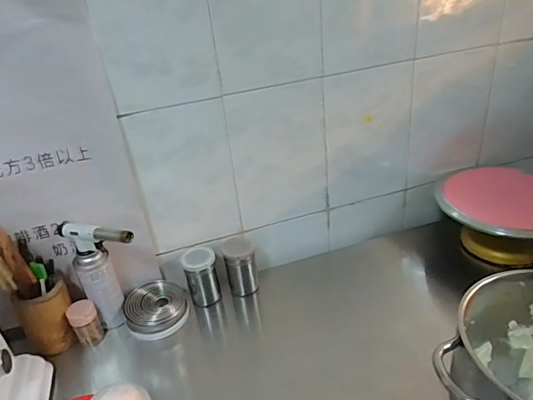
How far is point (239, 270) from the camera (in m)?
0.873
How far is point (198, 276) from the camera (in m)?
0.863
